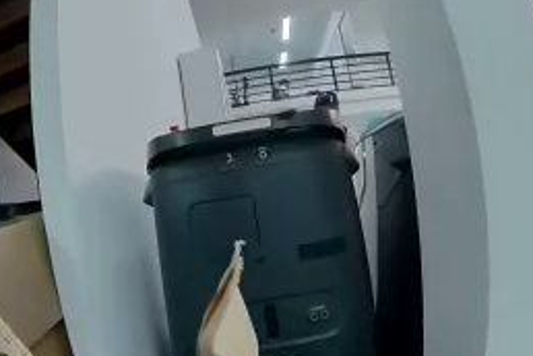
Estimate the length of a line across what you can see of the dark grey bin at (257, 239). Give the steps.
True size ≈ 51.8 cm
Edges: (161, 266), (364, 243)
Size in pixels = √((364 − 161)² + (266 − 243)²) = 204 px
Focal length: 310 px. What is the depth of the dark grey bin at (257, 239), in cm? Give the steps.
Distance = focal length × true size / size in pixels = 310 × 51.8 / 204 = 78.7 cm
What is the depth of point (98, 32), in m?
0.862
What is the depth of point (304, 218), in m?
0.718
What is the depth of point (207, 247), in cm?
73.5
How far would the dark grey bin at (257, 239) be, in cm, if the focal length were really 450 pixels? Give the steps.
Distance = focal length × true size / size in pixels = 450 × 51.8 / 204 = 114.3 cm
